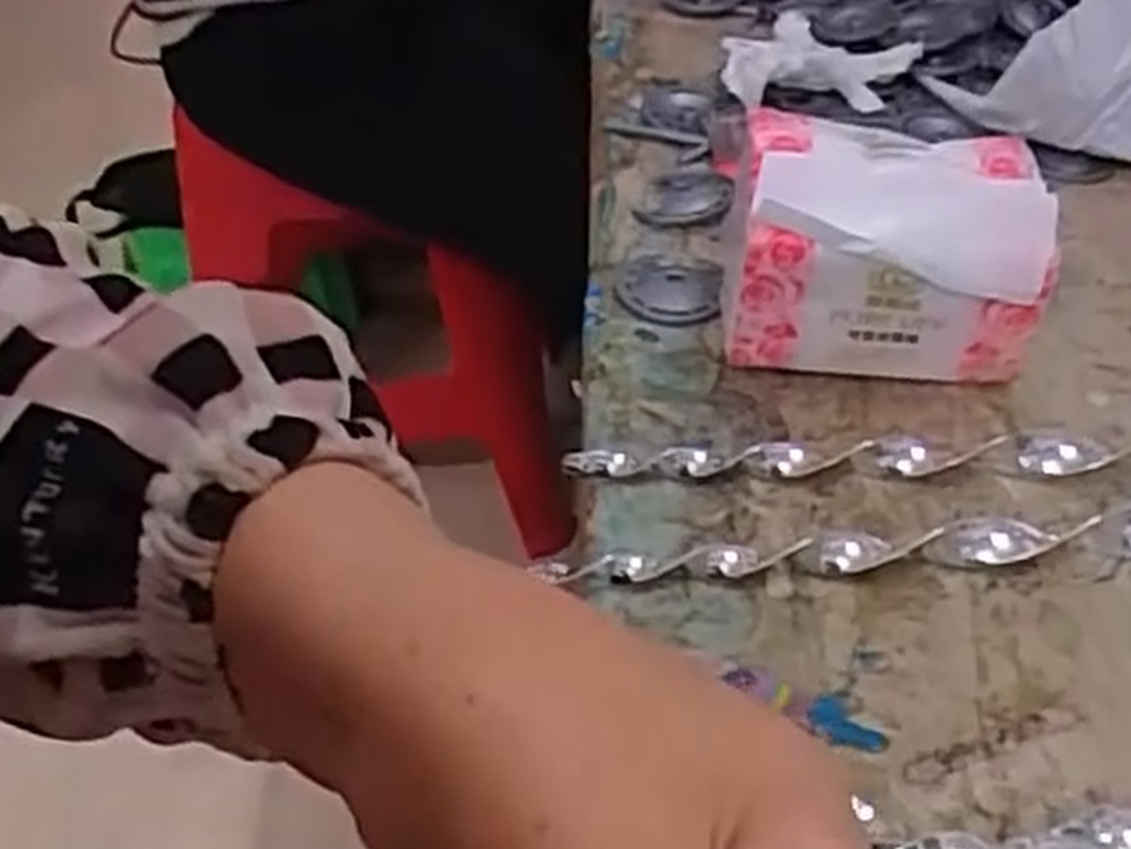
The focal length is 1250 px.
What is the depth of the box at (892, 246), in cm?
55.1
